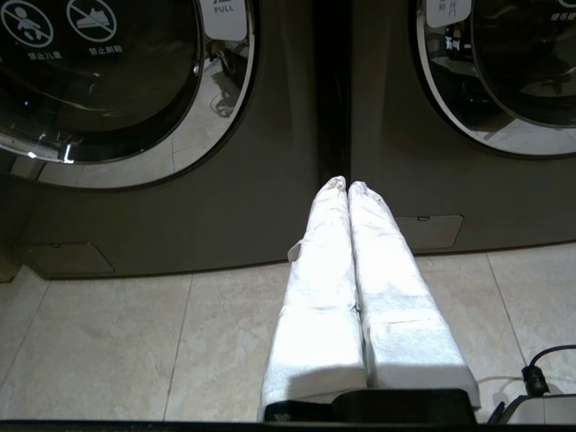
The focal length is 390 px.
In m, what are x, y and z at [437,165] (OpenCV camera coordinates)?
(0.256, -0.088, 0.661)

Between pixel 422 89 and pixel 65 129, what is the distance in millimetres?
529

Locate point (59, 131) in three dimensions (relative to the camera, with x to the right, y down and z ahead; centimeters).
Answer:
(-34.1, -12.7, 60.6)

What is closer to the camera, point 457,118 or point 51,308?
point 457,118

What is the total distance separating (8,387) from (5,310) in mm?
182

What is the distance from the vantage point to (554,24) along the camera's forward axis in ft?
1.60

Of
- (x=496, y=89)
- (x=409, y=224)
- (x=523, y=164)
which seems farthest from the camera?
(x=409, y=224)

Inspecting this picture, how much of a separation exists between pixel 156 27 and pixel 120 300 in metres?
0.60

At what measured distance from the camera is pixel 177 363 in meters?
0.78

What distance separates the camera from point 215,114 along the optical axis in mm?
577

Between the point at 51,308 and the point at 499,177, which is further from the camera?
the point at 51,308

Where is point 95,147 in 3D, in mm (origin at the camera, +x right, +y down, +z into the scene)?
(-299, -106, 624)

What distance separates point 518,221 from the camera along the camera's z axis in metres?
0.78

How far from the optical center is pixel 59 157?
618 millimetres

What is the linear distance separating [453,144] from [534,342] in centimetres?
42.9

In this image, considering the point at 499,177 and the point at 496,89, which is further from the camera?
the point at 499,177

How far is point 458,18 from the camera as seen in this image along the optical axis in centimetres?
47.2

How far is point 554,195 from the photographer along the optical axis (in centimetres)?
72.2

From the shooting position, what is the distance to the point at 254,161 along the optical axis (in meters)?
0.66

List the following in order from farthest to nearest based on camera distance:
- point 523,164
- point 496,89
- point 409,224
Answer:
point 409,224
point 523,164
point 496,89

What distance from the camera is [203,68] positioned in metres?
0.52

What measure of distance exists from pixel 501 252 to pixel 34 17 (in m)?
0.93

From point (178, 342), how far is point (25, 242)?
358 millimetres
